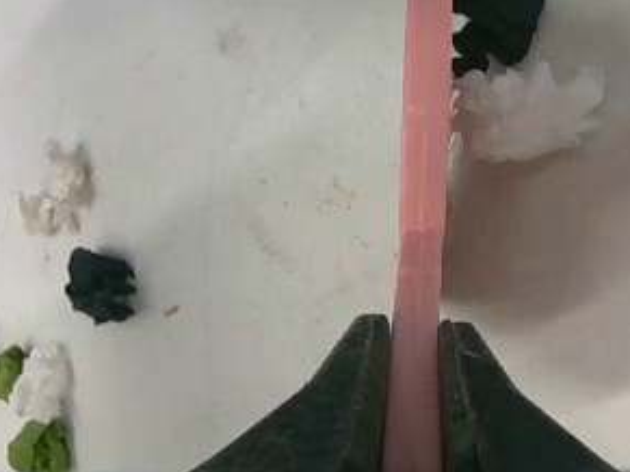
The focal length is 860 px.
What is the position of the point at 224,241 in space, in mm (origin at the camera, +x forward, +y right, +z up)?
(384, -39, -2)

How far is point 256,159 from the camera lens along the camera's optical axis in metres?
0.366

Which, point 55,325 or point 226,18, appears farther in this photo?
point 55,325

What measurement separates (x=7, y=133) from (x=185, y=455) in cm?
24.4

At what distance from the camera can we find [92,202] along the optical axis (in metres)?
0.468

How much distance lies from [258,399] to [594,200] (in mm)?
179

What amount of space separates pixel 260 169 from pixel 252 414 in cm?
10.4

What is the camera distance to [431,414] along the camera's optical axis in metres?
0.121

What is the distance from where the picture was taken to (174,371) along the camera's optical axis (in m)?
0.413

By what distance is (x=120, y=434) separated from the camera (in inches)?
17.72

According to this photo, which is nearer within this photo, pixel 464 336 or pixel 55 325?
pixel 464 336

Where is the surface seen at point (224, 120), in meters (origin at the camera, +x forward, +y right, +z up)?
(0.383, -0.039, 0.051)

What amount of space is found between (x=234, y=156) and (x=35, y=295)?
0.199 m

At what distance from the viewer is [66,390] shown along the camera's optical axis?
0.491 meters

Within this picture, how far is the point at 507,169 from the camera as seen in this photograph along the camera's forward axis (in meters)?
0.272

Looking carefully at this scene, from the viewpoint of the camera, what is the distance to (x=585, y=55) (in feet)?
0.821

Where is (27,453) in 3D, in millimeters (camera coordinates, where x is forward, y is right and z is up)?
(479, -152, -116)

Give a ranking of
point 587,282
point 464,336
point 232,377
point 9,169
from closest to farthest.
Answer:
point 464,336 → point 587,282 → point 232,377 → point 9,169

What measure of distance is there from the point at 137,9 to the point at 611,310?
11.40 inches

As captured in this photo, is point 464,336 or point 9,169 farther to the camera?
point 9,169

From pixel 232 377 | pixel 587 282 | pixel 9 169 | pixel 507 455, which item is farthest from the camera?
pixel 9 169

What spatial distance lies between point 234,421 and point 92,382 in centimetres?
12.2

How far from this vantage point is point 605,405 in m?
0.247
